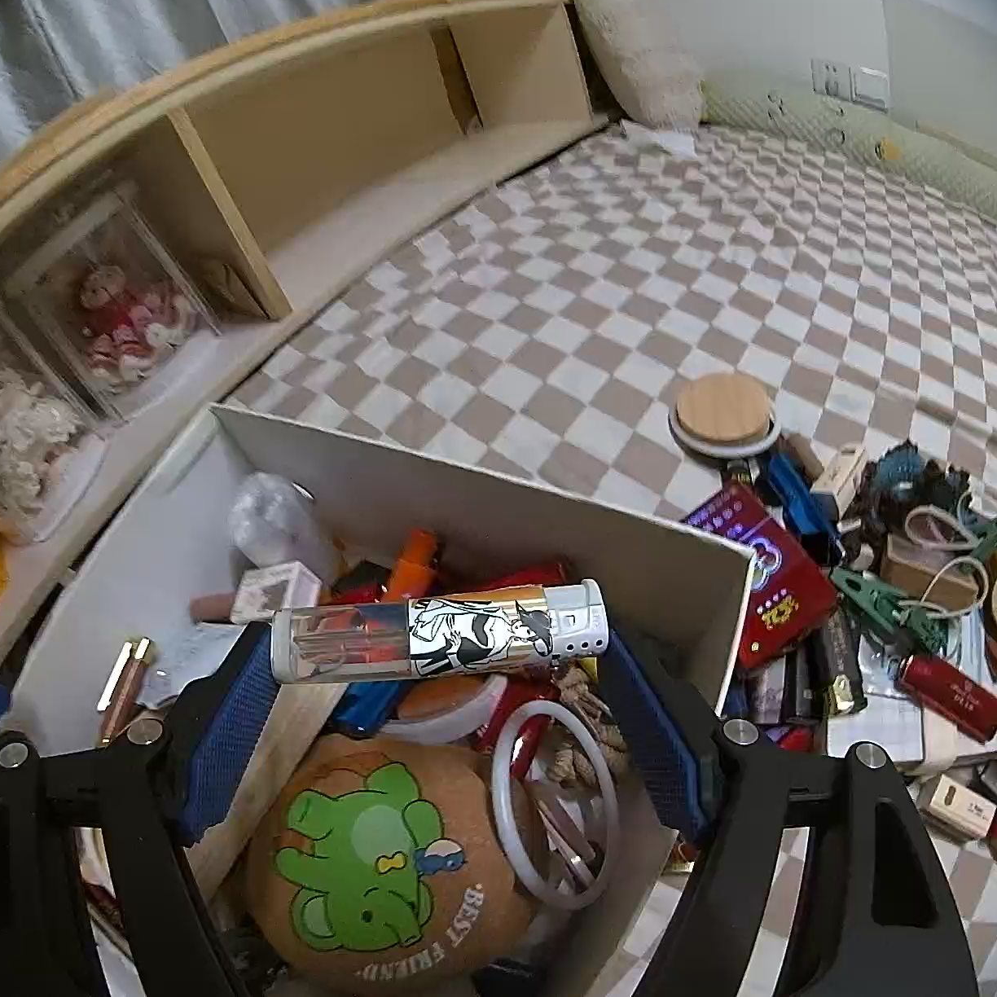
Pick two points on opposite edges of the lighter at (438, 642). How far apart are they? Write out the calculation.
True span ≈ 1.8 cm
Endpoints: (434, 597), (441, 675)
Span in pixels = √((441 − 434)² + (675 − 597)²) = 78 px
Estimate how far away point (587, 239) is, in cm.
47.7
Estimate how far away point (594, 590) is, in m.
0.112
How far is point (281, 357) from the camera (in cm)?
46.3
